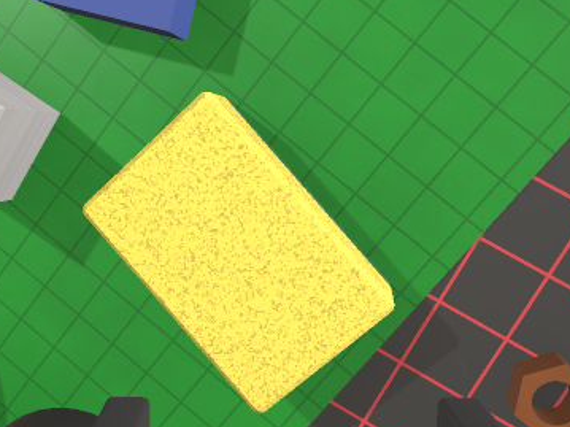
What's the length of the vector from the sponge seen at column 240, row 251 to the spot at column 129, row 183? Answer in a sentence.
Answer:
I'd say 46mm.
How far away from the viewer does the sponge seen at column 240, row 251 sit? Answer in a sentence.
Answer:
Its depth is about 216mm.
Kindly provide the distance between the nut seen at column 561, row 415 and the spot at column 224, row 154. Tell me briefly.
Answer:
155mm
How far away does the nut seen at column 561, row 415 sit from the point where this was shot? Tell me briefly.
Answer:
Close to 234mm.
Could you check if the spot at column 129, row 183 is closer to the camera than 100mm? Yes or no?
Answer:
No.
